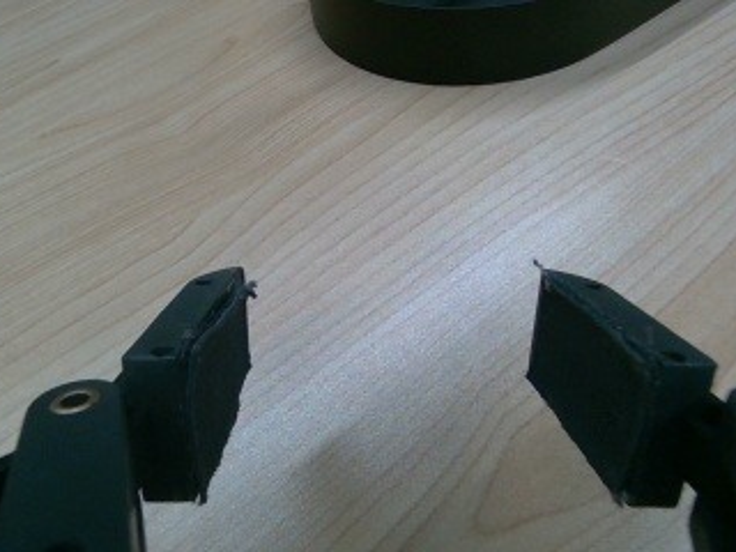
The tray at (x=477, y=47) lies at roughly 0.18 m from the camera.
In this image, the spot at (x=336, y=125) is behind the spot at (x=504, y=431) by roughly 0.07 m.
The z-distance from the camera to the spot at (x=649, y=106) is 0.18 m.
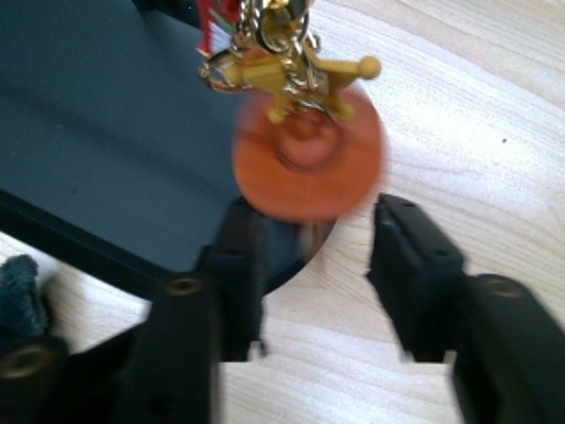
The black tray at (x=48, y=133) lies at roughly 0.22 m from the camera.
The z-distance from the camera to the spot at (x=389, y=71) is 0.21 m.
